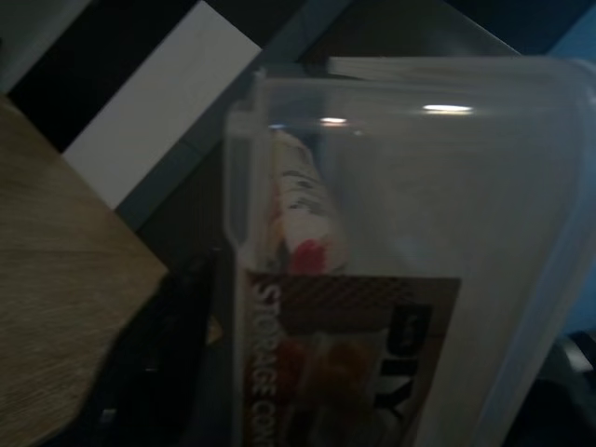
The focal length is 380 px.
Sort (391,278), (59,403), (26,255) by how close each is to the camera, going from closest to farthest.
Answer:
(391,278), (59,403), (26,255)

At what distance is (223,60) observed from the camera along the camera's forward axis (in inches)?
23.28

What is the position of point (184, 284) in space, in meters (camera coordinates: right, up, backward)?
(-0.025, -0.013, -0.081)

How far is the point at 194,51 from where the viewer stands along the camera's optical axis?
0.603 meters

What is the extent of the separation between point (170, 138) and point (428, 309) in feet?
1.949

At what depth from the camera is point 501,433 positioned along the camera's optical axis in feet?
0.211

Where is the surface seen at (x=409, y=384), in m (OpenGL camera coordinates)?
(0.018, -0.027, -0.063)

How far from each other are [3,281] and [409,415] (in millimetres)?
309

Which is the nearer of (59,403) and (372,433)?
(372,433)

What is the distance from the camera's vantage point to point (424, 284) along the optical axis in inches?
2.38

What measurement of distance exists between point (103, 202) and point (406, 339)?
602 millimetres

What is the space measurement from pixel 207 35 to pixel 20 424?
1.877 feet

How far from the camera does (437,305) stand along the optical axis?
0.062m

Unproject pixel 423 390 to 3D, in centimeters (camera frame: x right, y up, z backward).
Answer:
(2.1, -2.9, -6.4)

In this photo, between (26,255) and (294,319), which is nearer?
(294,319)

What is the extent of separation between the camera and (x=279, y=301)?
60 mm

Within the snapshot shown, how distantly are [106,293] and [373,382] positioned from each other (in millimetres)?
356

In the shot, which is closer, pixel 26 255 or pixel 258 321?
pixel 258 321

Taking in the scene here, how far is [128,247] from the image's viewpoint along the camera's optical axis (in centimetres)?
50.1

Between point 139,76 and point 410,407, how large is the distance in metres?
0.674

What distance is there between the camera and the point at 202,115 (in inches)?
23.14

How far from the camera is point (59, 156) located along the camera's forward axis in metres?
0.589

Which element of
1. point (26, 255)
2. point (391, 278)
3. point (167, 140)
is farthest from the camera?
point (167, 140)
